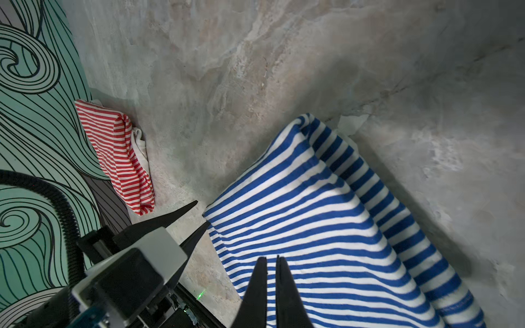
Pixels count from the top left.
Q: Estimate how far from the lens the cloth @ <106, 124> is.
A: It's roughly 34.3cm from the lens.
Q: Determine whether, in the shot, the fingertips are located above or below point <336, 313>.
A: The fingertips appear above point <336, 313> in the shot.
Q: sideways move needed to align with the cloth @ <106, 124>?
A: 29.9cm left.
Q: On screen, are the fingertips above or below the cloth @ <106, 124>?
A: The fingertips appear below the cloth @ <106, 124> in the picture.
